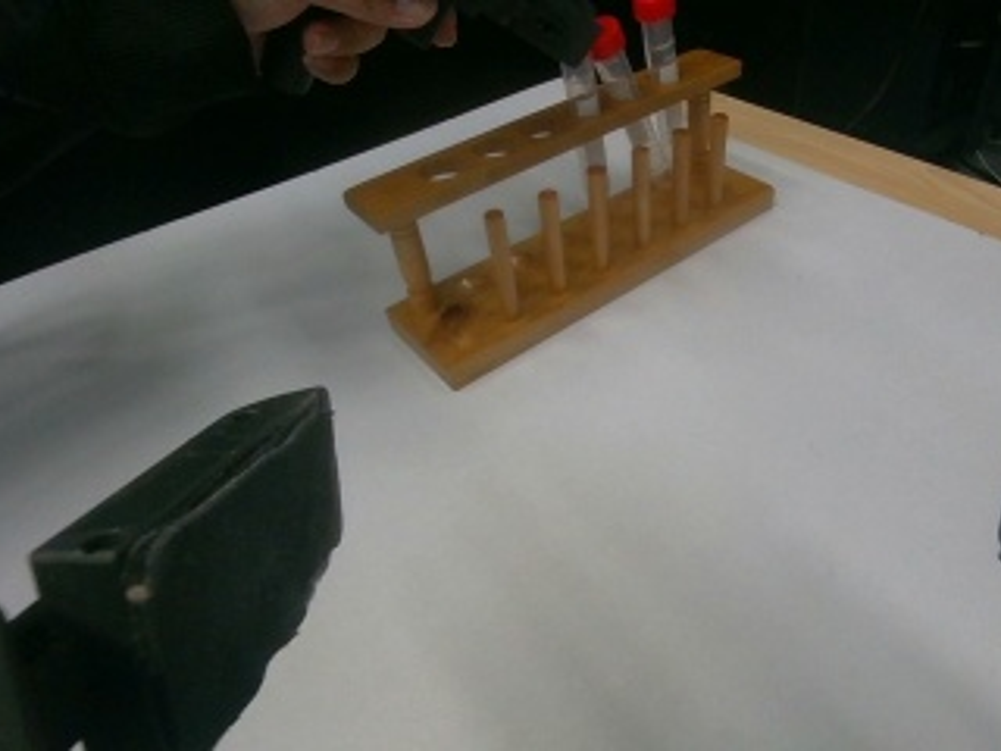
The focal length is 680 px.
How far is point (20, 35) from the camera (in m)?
0.24
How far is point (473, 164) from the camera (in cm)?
32.3
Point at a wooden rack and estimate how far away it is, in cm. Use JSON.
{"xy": [470, 320], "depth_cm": 34.9}
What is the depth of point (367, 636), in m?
0.24
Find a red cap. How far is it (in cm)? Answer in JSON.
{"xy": [608, 45], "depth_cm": 33.5}
